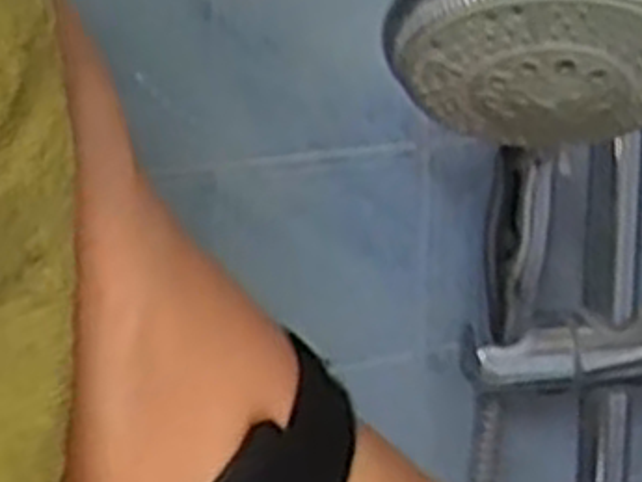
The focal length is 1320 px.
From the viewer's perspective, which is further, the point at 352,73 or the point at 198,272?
the point at 352,73

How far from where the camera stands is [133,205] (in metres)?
0.291

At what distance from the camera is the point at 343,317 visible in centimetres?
60.2

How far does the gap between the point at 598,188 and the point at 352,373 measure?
0.141m

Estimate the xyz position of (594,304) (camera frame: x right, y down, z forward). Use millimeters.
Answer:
(127, 29, 605)

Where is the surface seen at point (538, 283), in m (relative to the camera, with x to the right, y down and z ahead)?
(0.101, 0.020, 0.608)

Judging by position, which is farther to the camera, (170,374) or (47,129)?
(170,374)

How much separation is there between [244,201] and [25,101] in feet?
1.018

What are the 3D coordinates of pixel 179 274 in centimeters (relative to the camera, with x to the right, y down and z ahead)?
(-3.2, 0.7, 30.2)

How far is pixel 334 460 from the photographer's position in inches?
12.33

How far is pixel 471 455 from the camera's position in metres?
0.633

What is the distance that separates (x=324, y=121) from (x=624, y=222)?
0.146 meters

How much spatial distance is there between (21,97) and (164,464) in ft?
0.289

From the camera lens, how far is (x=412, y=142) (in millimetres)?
591

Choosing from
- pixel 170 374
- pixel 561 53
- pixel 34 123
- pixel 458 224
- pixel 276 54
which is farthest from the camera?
pixel 458 224

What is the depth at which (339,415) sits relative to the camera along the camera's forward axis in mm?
324

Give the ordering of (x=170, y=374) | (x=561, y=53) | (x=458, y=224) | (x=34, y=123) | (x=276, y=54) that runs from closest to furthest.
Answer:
(x=34, y=123)
(x=170, y=374)
(x=561, y=53)
(x=276, y=54)
(x=458, y=224)

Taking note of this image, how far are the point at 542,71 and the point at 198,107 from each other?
0.163 m

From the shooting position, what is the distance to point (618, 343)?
0.600 metres

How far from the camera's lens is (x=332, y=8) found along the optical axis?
56.0cm

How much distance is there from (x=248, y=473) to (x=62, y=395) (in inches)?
2.06

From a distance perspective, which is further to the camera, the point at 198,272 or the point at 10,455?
the point at 198,272

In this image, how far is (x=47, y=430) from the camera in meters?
0.262
